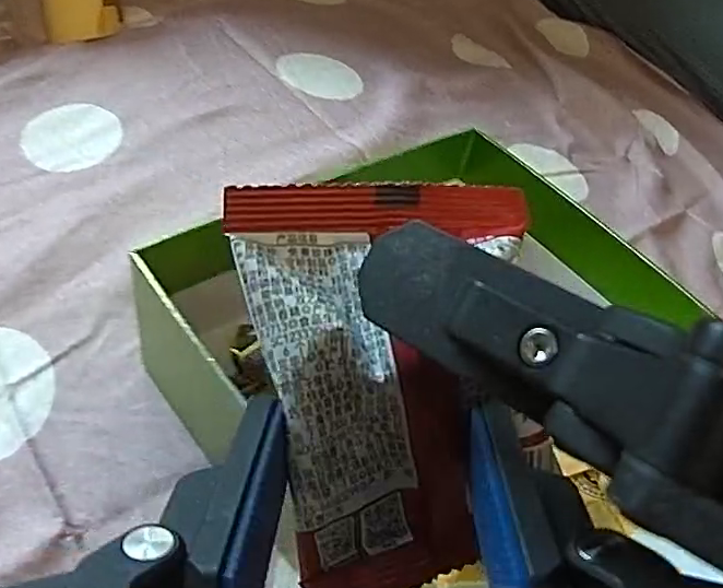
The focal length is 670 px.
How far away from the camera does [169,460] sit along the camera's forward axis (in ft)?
0.889

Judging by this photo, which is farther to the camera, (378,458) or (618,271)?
(618,271)

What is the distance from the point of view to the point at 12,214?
13.54 inches

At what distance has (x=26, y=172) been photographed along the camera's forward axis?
0.368 m

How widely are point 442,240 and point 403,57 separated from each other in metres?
0.506

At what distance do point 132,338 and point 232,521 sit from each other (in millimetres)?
242

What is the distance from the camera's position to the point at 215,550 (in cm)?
7.9

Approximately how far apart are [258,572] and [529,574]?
3.6 centimetres

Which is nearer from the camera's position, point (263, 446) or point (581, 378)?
point (581, 378)

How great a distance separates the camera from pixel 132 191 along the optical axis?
374 mm

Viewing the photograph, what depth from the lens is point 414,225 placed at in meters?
0.107

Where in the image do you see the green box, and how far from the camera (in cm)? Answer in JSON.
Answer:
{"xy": [594, 235], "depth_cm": 32.3}

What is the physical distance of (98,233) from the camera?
1.140 feet

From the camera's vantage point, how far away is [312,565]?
0.122 metres

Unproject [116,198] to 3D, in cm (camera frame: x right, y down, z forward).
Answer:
(-14.2, -5.4, 36.8)

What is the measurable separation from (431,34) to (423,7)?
70mm

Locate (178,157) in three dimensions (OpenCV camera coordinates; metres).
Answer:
(-0.114, -0.083, 0.401)

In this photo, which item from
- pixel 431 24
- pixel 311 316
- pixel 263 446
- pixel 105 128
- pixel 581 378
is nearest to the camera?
pixel 581 378
